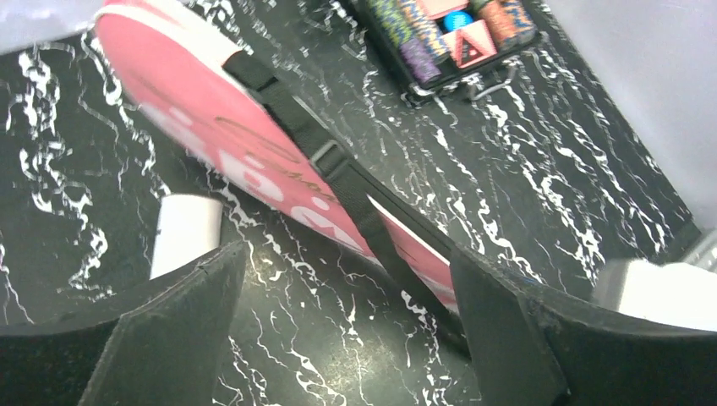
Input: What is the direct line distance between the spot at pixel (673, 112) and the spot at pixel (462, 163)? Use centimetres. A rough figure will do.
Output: ~43 centimetres
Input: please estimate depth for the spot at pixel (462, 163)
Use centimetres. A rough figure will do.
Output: ~57 centimetres
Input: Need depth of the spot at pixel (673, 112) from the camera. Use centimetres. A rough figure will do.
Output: ~65 centimetres
